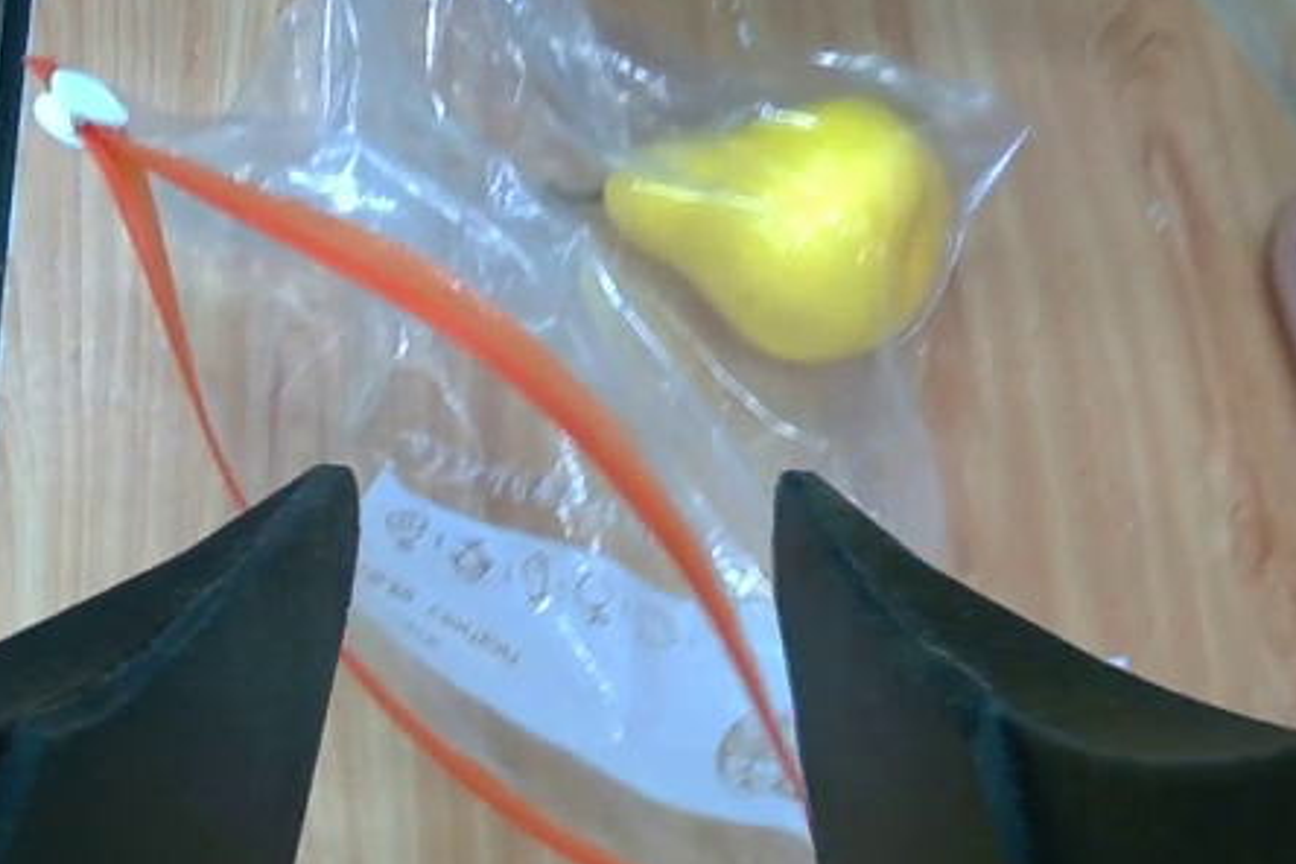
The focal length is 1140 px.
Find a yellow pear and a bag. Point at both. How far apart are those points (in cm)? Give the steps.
Yellow pear: at (810, 214), depth ≈ 27.3 cm
Bag: at (538, 270), depth ≈ 32.0 cm
Gap in the image plane ≈ 6.9 cm
Depth gap = 32.0 − 27.3 = 4.7 cm
Straight-line distance = √(gap in the image plane² + depth gap²) = √(6.9² + 4.7²) = 8.3 cm
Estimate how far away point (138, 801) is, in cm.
8.1
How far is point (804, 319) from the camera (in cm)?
28.2
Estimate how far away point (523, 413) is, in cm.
31.1
